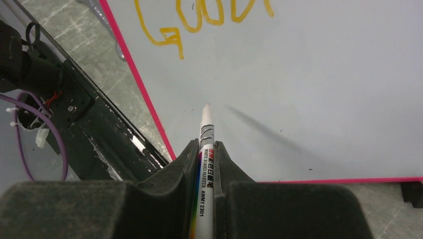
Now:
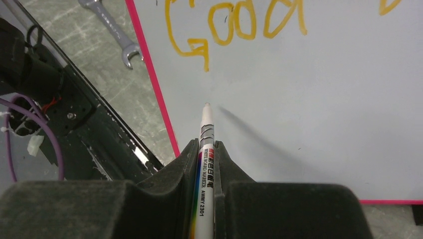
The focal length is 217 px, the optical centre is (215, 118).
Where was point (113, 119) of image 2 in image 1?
[111, 110]
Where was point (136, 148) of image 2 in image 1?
[134, 136]
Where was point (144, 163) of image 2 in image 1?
[141, 150]
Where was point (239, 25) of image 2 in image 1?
[207, 11]
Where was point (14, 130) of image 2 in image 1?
[26, 124]
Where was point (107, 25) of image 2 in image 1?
[100, 18]
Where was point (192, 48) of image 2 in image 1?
[165, 37]
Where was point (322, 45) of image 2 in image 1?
[291, 25]
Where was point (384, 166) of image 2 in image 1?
[368, 145]
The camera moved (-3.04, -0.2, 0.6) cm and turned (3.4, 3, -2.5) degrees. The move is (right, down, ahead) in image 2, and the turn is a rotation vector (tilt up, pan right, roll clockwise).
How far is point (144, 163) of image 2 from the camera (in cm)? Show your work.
Same point in image 1: (141, 150)
Lens distortion: small
Corrected for the turn = (141, 150) rotated by (-3.4, -3, 2.5) degrees = (126, 160)
Shift in x = 126 − 144 = -18 px
Pixels from centre = 126 − 215 = -89 px
Depth = (focal length × move right − pixels from centre × move ahead) ÷ shift = (217 × (-3.04) − (-89) × 0.6) ÷ (-18) = (-659.68 − (-53.4)) ÷ (-18) = -606.28 ÷ (-18) = 33.7 cm
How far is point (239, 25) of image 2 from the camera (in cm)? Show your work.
Same point in image 1: (207, 11)
Lens distortion: small
Corrected for the turn = (207, 11) rotated by (-3.4, -3, 2.5) degrees = (200, 26)
Shift in x = 200 − 239 = -39 px
Pixels from centre = 200 − 215 = -15 px
Depth = (focal length × move right − pixels from centre × move ahead) ÷ shift = (217 × (-3.04) − (-15) × 0.6) ÷ (-39) = (-659.68 − (-9)) ÷ (-39) = -650.68 ÷ (-39) = 16.7 cm
